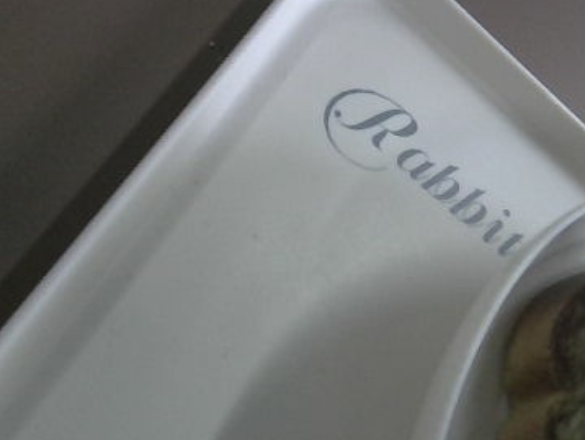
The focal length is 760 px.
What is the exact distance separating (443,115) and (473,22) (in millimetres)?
31

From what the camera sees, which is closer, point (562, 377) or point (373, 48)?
point (562, 377)

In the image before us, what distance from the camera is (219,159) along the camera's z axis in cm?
19.0

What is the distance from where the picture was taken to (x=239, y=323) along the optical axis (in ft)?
0.597

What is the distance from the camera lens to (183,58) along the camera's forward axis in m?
0.197

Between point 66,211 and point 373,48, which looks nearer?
point 66,211

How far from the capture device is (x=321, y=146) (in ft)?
0.676

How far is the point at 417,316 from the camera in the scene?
206mm

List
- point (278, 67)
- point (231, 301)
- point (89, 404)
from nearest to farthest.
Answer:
point (89, 404) < point (231, 301) < point (278, 67)

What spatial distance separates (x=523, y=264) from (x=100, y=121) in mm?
106

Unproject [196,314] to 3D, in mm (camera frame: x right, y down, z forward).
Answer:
(-22, 22, 178)

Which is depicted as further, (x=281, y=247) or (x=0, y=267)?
(x=281, y=247)

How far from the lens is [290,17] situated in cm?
20.7

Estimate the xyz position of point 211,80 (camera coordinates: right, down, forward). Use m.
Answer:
(-0.020, -0.035, 0.190)

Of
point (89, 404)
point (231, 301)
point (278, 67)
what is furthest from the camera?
point (278, 67)

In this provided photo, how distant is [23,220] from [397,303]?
9.6 centimetres

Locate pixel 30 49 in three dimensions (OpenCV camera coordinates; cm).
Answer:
(-6.1, -3.9, 17.9)

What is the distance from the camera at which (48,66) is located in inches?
7.08

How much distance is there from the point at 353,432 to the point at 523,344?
47mm

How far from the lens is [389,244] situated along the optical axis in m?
0.208

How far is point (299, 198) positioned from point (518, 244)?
0.075 metres

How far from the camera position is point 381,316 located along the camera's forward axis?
0.201 m

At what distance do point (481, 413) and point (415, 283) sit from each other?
4.1 centimetres
